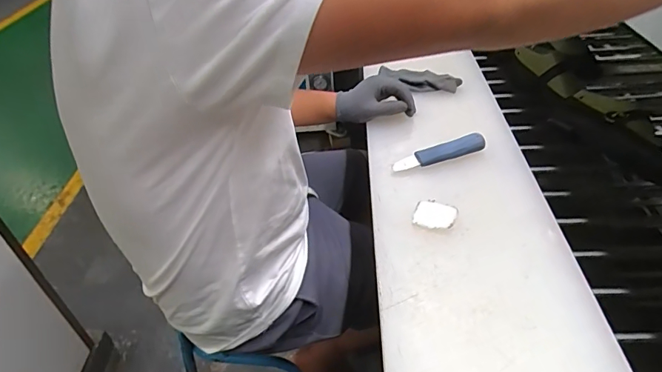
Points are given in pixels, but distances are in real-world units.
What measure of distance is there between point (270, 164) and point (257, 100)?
15.1 cm

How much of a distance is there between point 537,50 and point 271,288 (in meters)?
0.687

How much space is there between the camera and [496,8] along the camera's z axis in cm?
29.9

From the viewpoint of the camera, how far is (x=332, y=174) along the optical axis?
97.8 centimetres

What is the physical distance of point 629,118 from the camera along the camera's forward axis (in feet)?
2.349

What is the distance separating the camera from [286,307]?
67.7 cm

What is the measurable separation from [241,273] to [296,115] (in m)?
0.347

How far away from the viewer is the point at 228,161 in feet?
1.683

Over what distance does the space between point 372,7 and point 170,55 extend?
0.201m

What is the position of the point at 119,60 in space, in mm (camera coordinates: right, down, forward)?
(-204, -121, 427)

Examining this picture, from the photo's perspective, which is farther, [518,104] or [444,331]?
[518,104]

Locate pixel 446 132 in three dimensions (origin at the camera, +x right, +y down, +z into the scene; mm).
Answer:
(188, -88, 721)

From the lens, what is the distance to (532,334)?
1.547 feet

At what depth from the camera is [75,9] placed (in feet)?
1.441

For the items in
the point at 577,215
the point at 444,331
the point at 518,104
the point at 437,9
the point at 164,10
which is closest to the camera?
the point at 437,9

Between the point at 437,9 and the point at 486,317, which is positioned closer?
the point at 437,9

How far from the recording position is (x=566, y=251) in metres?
0.560

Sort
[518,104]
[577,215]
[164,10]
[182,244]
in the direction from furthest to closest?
1. [518,104]
2. [577,215]
3. [182,244]
4. [164,10]

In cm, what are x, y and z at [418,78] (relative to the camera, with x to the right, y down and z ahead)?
(17.1, -21.1, 86.6)

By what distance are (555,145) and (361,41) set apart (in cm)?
57.4

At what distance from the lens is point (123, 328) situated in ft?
4.442

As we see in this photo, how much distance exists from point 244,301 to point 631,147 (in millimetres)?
648
